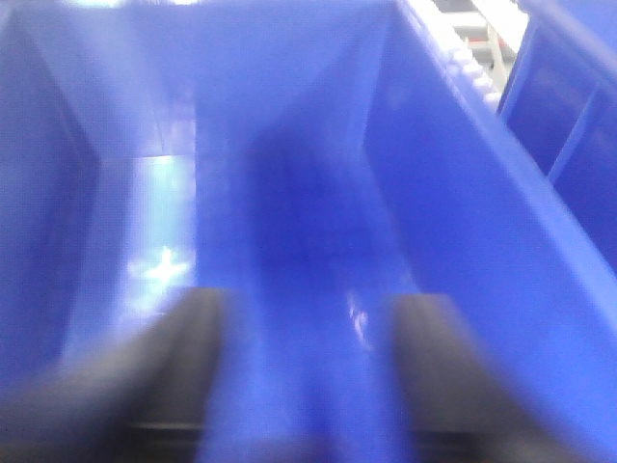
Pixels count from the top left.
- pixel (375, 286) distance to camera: 16.1 inches.
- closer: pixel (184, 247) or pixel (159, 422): Pixel (159, 422).
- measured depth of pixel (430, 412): 2.9 inches.
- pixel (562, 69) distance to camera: 16.0 inches.
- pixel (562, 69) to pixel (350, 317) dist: 10.9 inches.
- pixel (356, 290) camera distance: 16.0 inches.
